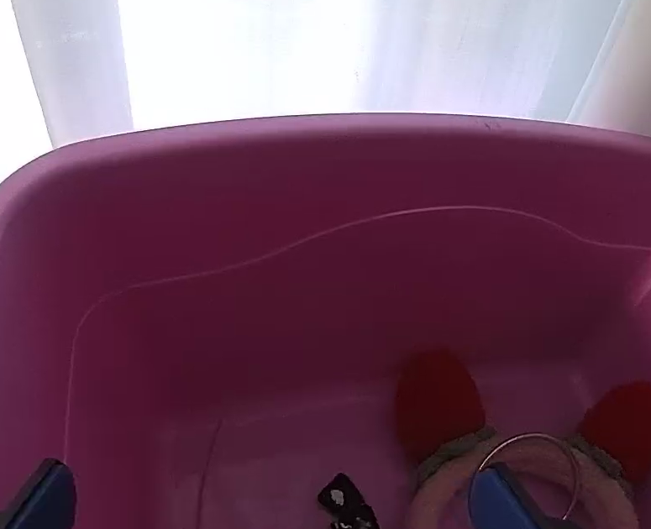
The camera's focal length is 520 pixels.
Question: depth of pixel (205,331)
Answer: Approx. 0.231 m.

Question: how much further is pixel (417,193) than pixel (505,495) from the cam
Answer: Approx. 0.110 m.

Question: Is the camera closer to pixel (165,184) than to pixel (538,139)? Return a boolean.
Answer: True

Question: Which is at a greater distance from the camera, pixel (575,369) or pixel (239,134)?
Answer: Pixel (575,369).

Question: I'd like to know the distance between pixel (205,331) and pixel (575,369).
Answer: Approx. 0.264 m.

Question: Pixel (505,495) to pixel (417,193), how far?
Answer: Approx. 0.133 m.

